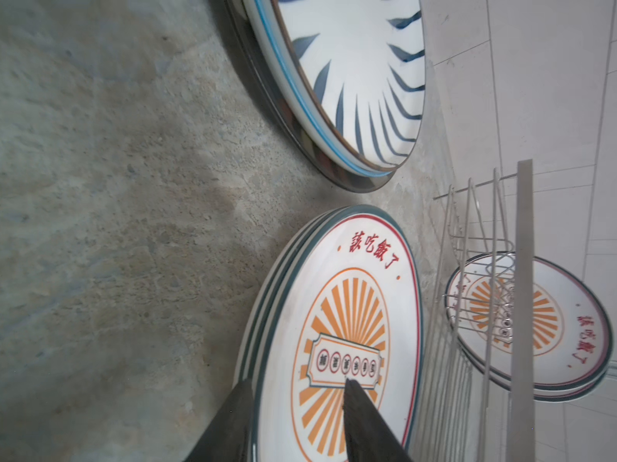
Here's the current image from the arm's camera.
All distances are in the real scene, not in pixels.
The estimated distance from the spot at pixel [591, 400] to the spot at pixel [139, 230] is 104.4 cm.
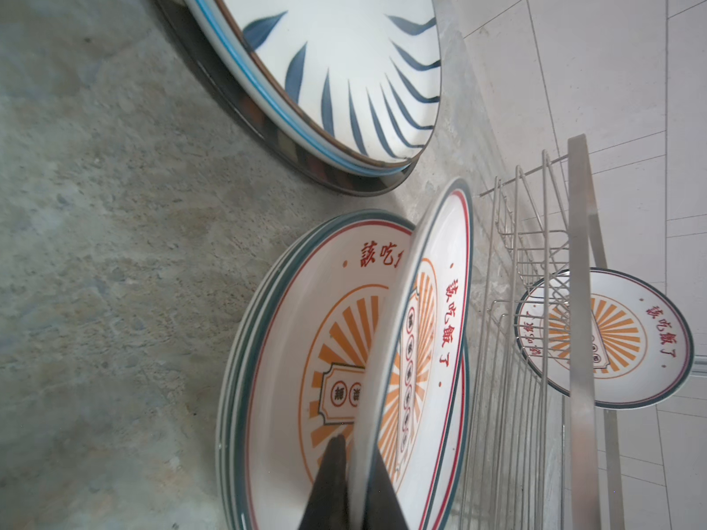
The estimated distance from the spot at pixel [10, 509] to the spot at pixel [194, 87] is 15.5 cm.
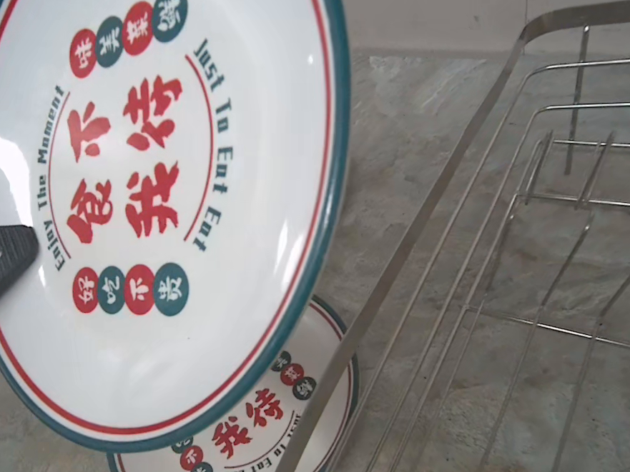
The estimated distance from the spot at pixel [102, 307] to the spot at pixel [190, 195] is 6.2 cm.
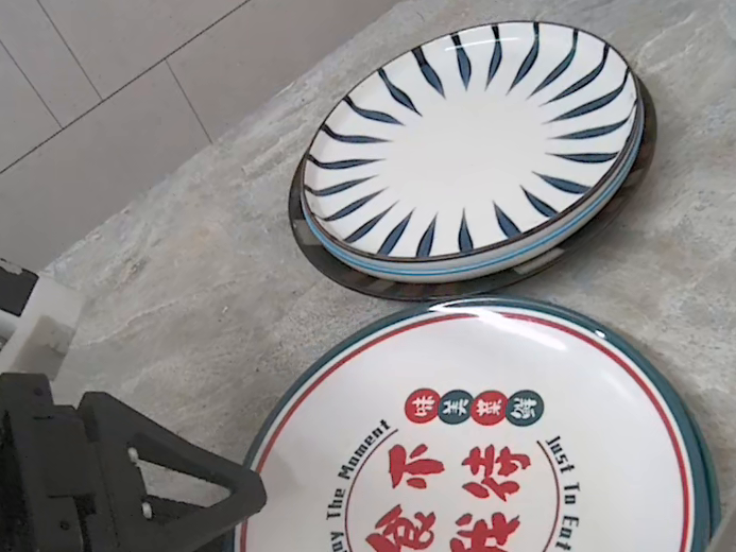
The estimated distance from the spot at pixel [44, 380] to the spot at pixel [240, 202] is 30.2 cm.
